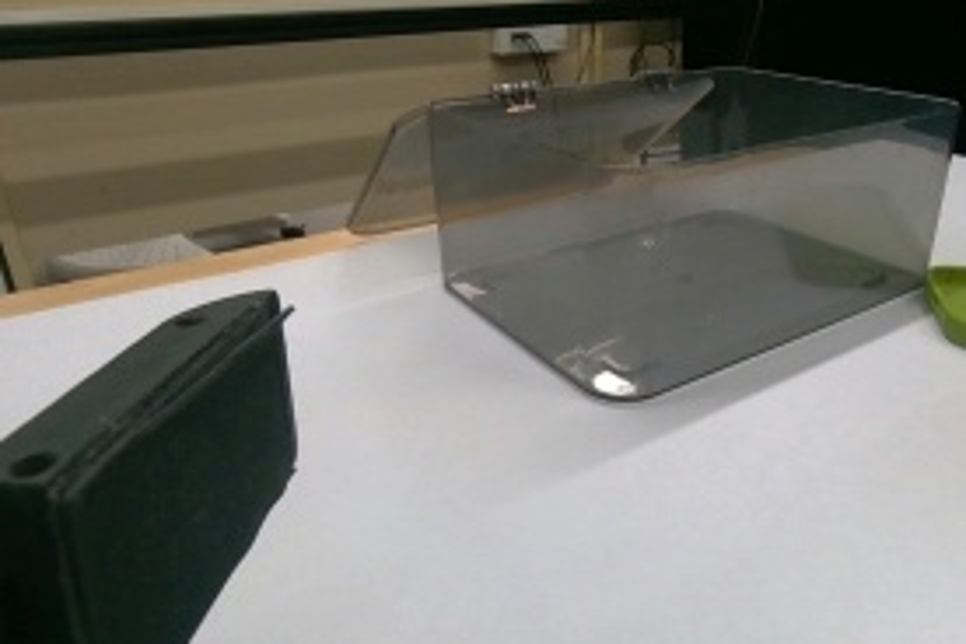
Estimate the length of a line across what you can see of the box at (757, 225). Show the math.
Real size ≈ 25.8 cm
Endpoints: (442, 255), (941, 209)
Size in the image = √((941 − 442)² + (255 − 209)²) = 501 px
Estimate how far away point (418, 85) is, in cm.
157.6
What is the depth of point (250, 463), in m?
0.079
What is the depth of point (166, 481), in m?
0.064
